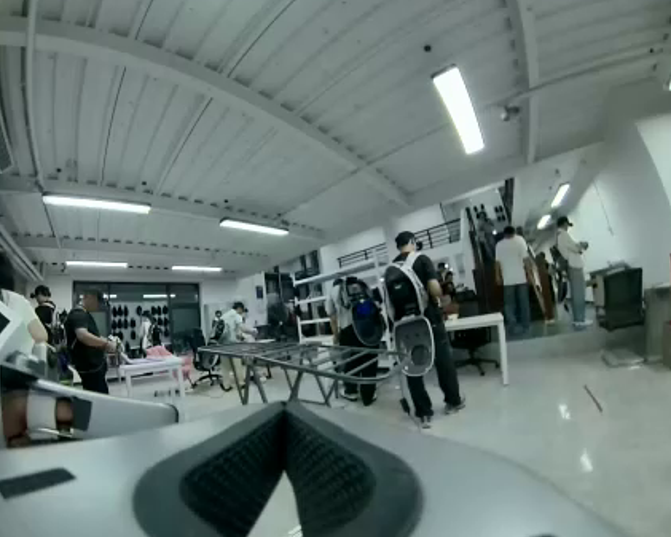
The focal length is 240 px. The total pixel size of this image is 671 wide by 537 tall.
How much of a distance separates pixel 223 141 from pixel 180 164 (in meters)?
0.626

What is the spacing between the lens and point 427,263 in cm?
200.4

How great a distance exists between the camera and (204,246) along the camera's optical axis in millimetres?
4748

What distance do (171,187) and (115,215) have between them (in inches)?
48.69

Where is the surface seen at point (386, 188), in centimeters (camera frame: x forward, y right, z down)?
(347.3, 75.7, -115.7)

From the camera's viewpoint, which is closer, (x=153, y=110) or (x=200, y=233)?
(x=153, y=110)

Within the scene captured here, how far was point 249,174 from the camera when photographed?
9.190 feet

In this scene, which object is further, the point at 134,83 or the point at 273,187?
the point at 273,187

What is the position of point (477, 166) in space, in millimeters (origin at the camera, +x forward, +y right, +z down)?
(3486, 2246, -1590)

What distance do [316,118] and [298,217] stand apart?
2.345 m

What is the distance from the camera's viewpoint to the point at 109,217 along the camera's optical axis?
2.659 meters

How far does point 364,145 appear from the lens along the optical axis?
272.5cm

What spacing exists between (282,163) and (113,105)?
187.4cm

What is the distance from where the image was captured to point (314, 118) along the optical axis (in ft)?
7.091

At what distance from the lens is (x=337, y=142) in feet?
8.334

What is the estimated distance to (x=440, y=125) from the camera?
251.6 cm

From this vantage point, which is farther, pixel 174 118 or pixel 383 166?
pixel 383 166

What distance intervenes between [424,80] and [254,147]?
5.900 feet

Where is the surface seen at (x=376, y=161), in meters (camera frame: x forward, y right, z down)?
(2.945, 0.544, -1.338)

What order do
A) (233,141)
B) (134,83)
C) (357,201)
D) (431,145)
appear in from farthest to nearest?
(357,201) → (431,145) → (233,141) → (134,83)

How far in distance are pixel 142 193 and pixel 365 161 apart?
293.2 centimetres

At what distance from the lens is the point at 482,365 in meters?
3.141

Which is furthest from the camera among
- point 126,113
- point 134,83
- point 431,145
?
point 431,145
